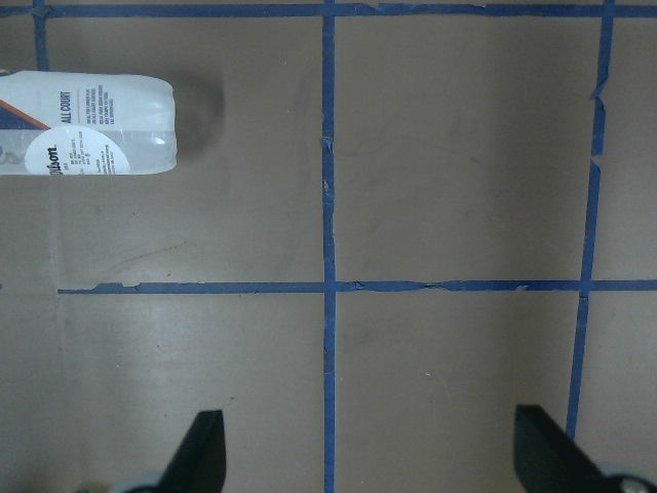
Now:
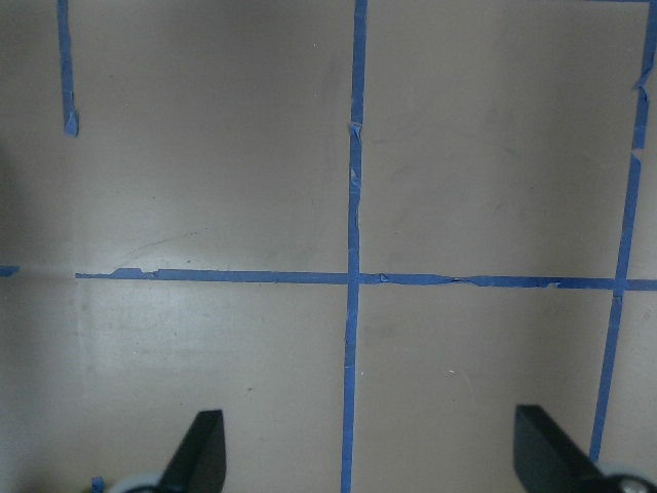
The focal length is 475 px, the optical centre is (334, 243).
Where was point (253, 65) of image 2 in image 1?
[226, 84]
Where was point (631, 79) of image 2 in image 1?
[588, 90]
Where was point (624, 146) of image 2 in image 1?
[584, 153]
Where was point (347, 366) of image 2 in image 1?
[326, 372]
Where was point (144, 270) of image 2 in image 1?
[125, 285]
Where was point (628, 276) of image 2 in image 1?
[593, 277]
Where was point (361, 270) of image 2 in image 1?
[337, 278]
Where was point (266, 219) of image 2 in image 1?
[243, 231]
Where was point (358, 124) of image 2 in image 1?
[330, 138]
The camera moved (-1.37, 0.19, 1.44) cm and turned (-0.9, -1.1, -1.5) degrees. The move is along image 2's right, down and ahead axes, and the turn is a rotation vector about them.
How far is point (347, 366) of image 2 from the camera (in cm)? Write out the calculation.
Match in image 1: (326, 372)
Lens distortion: small
Without the rotation = (326, 372) rotated by (0.9, 1.1, 1.5) degrees = (332, 364)
Disparity in x = 332 - 347 = -15 px
Pixels from centre = 332 - 334 = -2 px
Depth = (focal length × move right - pixels from centre × move ahead) / disparity = (475 × (-1.37) - (-2) × 1.44) / (-15) = (-650.75 - (-2.88)) / (-15) = -647.87 / (-15) = 43.2 cm
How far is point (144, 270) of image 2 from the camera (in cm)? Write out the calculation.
Match in image 1: (125, 285)
Lens distortion: small
Without the rotation = (125, 285) rotated by (0.9, 1.1, 1.5) degrees = (135, 272)
Disparity in x = 135 - 144 = -9 px, too small to triangulate
Depth by eye ≈ 42.5 cm
